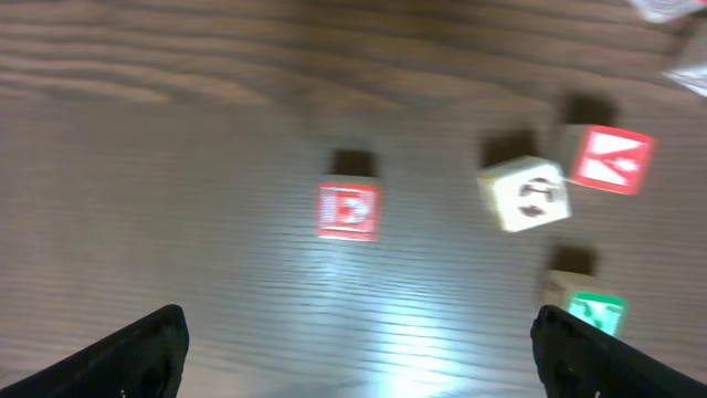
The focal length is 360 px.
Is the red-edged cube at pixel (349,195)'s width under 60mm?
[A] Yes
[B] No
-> [A]
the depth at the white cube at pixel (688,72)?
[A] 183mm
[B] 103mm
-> [A]
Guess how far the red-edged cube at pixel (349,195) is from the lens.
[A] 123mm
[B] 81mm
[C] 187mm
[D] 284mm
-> [C]
